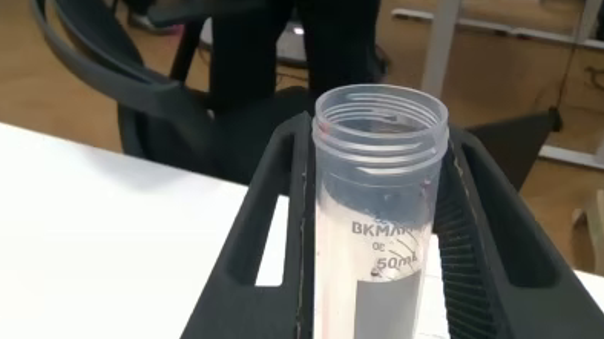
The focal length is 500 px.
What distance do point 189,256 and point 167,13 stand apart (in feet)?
1.91

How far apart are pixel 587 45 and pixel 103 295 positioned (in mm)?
2451

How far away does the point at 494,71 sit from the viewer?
2.04 meters

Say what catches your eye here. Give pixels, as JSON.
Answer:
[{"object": "clear test tube", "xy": [376, 238]}]

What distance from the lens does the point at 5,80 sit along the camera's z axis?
1.95 metres

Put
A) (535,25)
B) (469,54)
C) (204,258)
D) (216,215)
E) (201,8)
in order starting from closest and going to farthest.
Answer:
(204,258) < (216,215) < (201,8) < (469,54) < (535,25)

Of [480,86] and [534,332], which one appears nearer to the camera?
[534,332]

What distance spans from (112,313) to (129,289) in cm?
2.1

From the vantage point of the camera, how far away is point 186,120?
0.44 metres

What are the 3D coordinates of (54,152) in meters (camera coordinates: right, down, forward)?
(-0.235, -0.016, 0.489)

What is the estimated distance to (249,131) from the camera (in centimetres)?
92.5

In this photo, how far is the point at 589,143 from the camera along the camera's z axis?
1.67 m

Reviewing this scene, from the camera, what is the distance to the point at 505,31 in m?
2.31

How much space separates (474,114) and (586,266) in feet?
2.35

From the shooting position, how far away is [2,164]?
47.5 centimetres

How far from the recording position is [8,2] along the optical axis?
8.211 feet

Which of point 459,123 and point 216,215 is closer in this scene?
point 216,215

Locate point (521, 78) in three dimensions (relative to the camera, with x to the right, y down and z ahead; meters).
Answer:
(0.910, -0.374, 1.987)
